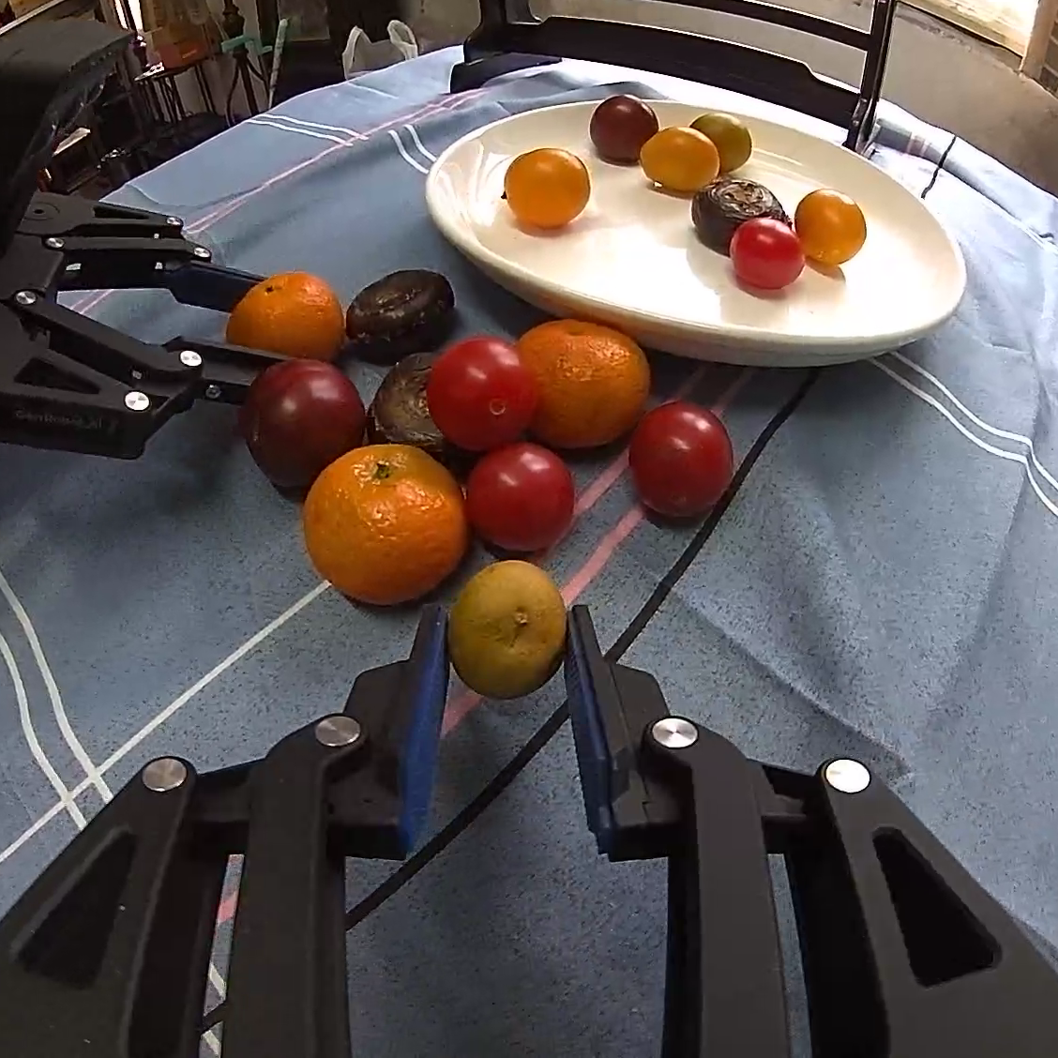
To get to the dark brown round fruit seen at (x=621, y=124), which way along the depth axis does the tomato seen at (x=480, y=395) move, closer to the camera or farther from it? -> farther
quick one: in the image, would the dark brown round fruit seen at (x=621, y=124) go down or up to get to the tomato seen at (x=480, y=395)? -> down
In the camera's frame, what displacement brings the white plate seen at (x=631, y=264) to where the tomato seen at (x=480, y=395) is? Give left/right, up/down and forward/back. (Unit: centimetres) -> 5.9 cm left; 7.0 cm down; 8.7 cm back
